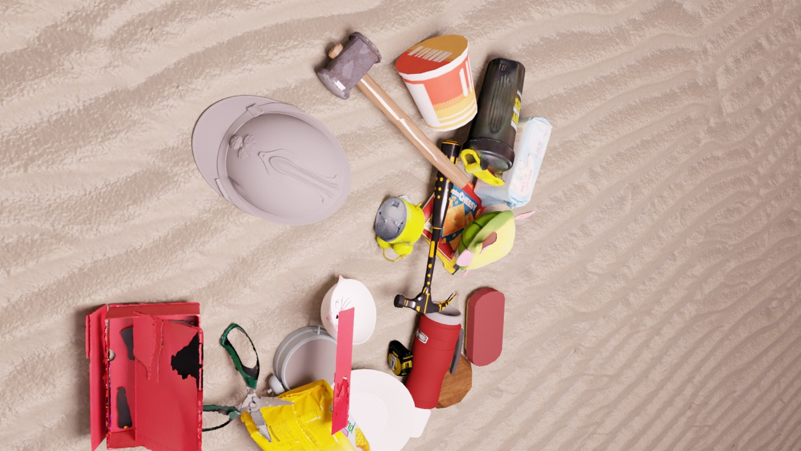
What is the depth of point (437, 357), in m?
1.11
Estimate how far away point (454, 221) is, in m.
1.09
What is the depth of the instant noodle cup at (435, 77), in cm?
97.7
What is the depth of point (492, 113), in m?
0.99
